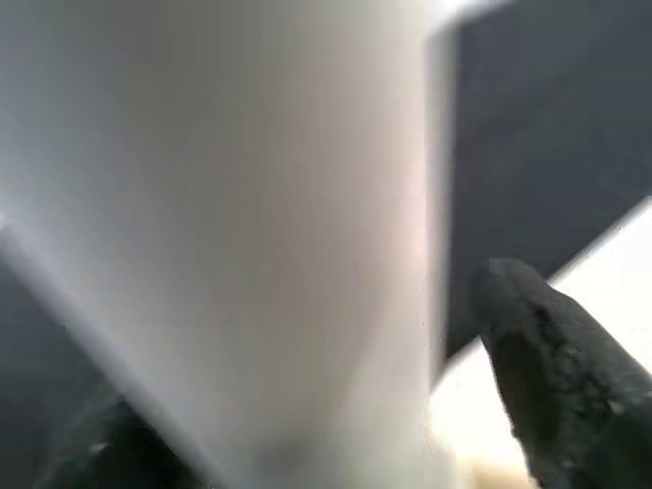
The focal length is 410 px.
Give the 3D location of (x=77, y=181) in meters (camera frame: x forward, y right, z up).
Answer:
(0.067, -0.040, 0.009)

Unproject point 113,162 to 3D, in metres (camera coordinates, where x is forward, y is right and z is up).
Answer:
(0.064, -0.033, 0.012)

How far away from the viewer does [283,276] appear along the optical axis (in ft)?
0.239

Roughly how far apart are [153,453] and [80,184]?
4.7cm

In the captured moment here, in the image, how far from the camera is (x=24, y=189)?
72 mm

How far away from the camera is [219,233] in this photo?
6.8cm

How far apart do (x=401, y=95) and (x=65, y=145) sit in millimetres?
55

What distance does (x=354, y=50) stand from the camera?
0.062 meters

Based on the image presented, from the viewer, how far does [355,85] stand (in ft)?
0.206

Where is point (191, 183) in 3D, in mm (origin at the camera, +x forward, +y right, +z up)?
(64, -21, 9)

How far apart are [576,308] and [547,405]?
2.3 centimetres

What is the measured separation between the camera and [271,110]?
0.198 ft

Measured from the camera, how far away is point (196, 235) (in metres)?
0.068

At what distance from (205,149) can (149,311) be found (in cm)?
3.4

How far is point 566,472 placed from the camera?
0.202ft

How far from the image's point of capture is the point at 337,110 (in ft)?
0.207

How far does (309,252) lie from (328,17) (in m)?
0.036

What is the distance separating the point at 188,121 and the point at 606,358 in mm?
76
